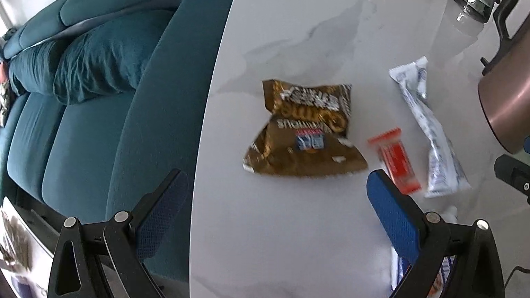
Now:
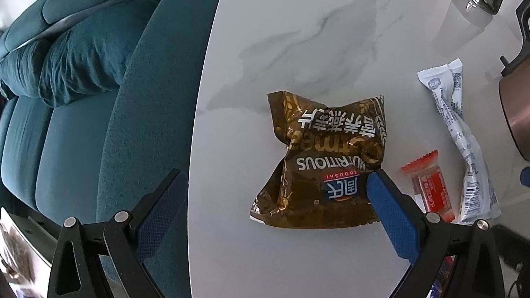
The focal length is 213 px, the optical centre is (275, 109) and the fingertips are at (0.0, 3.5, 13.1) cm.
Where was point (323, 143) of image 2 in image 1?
[299, 113]
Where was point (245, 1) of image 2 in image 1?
[250, 13]
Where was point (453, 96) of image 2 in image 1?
[418, 87]
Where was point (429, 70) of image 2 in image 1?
[399, 68]
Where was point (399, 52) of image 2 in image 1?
[374, 54]
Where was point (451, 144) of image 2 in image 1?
[414, 124]
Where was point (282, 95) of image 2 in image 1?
[273, 82]
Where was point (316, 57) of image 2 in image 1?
[302, 57]
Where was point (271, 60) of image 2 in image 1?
[268, 59]
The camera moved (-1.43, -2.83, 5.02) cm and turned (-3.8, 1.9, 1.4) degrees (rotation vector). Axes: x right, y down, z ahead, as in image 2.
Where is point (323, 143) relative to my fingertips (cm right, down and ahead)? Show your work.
Match in image 1: (299, 113)
Lens distortion: small
With the camera's turn undone = (299, 113) rotated by (3.8, -1.9, -1.4) degrees = (292, 98)
Disparity in y = 98 - 143 = -45 px
Pixels from centre = 98 - 109 = -11 px
Depth = (focal length * move down - pixels from centre * move ahead) / disparity = (213 * (-2.83) - (-11) * 5.02) / (-45) = (-602.79 - (-55.22)) / (-45) = -547.57 / (-45) = 12.2 cm
Right of the camera ≈ 2.9 cm
Down from the camera ≈ 2.0 cm
From the fingertips = (right, down, depth) - fingertips = (2.9, 2.0, 12.2) - (0.0, 3.5, 13.1) = (2.9, -1.5, -0.9) cm
Between the fingers? maybe
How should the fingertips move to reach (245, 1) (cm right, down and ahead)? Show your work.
Match in image 1: (250, 13)
Lens distortion: too large to triangulate
Estimated depth ≈ 21.8 cm
Right of the camera ≈ -3.4 cm
Down from the camera ≈ -12.3 cm
From the fingertips = (right, down, depth) - fingertips = (-3.4, -12.3, 21.8) - (0.0, 3.5, 13.1) = (-3.4, -15.8, 8.7) cm
Between the fingers? no
